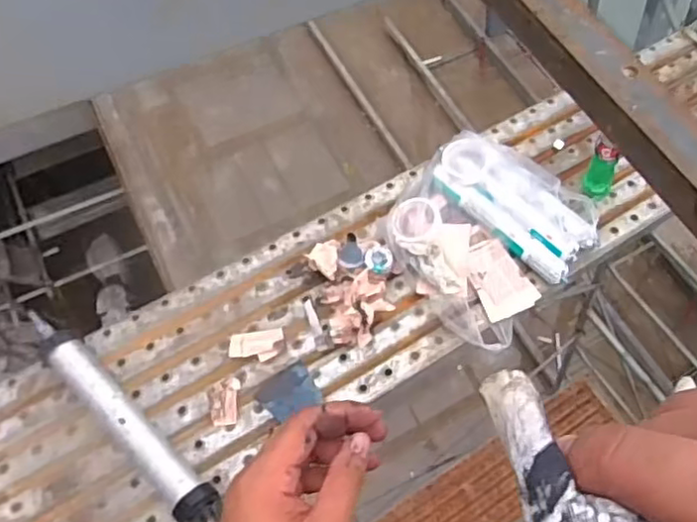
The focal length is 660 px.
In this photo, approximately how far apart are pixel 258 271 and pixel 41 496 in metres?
0.47

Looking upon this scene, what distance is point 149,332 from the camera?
127.0 cm

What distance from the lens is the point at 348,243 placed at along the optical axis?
1235 mm

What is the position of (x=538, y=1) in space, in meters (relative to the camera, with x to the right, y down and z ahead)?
(0.138, -0.189, 0.456)

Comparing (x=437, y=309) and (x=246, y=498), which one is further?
(x=437, y=309)

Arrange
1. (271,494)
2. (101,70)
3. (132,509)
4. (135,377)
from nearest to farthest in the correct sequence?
(271,494) → (101,70) → (132,509) → (135,377)

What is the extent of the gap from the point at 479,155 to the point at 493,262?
0.728ft

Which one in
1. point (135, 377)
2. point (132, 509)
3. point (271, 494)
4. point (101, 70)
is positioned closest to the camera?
point (271, 494)

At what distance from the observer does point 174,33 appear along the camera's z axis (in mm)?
490

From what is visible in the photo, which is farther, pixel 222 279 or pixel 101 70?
pixel 222 279

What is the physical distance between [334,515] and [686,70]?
1.43 meters

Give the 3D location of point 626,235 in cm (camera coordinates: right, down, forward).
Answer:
(53.5, -5.0, 119.3)

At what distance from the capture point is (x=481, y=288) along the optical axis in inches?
47.20

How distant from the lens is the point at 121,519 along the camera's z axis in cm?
111.7

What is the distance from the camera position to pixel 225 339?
124.3 cm

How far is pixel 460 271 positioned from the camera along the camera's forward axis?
122.2cm

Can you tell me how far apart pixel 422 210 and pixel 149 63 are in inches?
32.40

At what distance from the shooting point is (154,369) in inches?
48.66

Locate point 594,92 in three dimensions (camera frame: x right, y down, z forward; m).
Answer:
(0.166, -0.114, 0.419)

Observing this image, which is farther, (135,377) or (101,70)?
(135,377)

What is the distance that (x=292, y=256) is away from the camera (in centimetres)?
129.5

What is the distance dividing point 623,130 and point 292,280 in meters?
0.91

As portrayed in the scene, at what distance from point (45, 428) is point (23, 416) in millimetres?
44
